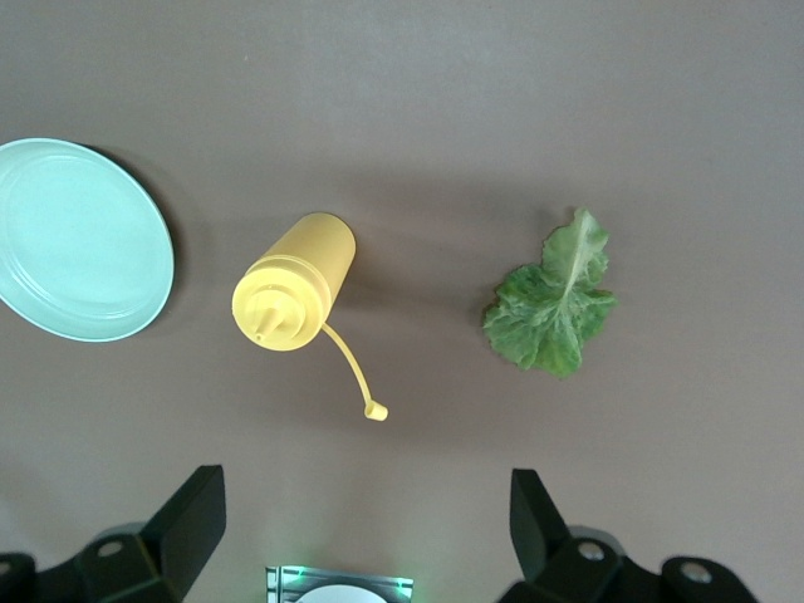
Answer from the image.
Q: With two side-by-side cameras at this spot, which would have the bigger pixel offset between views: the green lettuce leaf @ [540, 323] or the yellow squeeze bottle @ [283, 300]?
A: the yellow squeeze bottle
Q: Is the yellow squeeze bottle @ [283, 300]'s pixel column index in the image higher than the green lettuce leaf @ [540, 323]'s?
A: no
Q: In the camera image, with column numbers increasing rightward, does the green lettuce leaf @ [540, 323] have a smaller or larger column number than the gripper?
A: larger
